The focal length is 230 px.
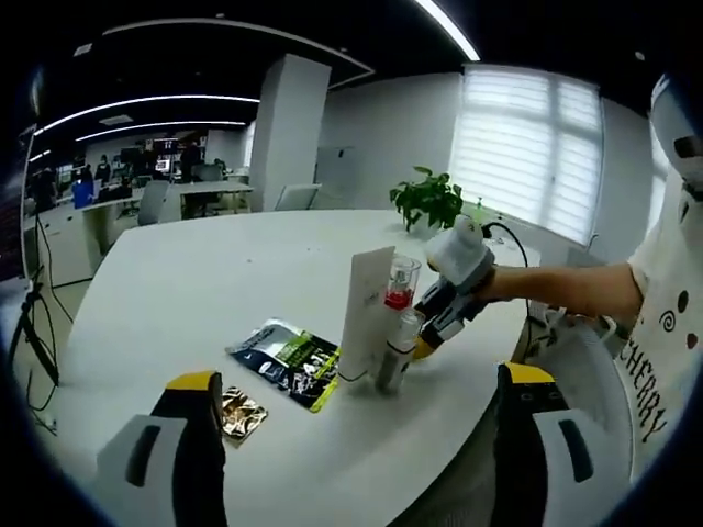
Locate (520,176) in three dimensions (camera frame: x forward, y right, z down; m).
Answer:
(1.820, 1.669, -0.889)

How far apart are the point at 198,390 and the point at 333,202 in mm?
3764

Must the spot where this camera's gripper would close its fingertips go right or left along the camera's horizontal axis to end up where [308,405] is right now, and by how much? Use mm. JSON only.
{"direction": "left", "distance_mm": 54}

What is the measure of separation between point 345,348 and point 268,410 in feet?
0.39

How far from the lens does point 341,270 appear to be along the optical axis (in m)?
0.60

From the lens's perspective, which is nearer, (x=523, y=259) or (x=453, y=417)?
(x=453, y=417)

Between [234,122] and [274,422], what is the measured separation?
6791mm

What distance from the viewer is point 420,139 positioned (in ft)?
8.26

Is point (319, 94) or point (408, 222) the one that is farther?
point (319, 94)

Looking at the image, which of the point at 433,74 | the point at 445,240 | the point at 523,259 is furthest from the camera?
the point at 433,74

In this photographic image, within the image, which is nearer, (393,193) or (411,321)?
(411,321)

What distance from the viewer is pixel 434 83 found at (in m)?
2.18

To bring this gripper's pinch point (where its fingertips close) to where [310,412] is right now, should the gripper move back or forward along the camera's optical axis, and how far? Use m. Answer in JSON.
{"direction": "forward", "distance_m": 0.100}

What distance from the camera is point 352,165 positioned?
3.30m

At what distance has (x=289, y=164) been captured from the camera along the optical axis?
2698mm

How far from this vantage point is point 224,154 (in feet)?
16.46

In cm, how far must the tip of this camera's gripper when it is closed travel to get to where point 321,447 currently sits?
15.6

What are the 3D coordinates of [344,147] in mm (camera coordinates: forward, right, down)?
(3312, -192, -1802)

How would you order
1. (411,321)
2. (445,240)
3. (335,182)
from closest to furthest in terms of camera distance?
(411,321)
(445,240)
(335,182)

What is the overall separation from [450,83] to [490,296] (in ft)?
9.96

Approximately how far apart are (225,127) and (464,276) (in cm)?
682.9

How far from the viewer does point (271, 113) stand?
2.28m

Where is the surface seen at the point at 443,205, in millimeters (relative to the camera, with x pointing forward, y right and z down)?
(981, 392, -260)

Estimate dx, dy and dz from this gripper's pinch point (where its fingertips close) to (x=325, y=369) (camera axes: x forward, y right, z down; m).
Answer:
(0.164, -0.039, 0.093)

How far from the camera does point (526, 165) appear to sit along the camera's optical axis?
174.0 cm

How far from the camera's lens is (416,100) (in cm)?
240.9

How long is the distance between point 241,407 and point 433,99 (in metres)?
3.21
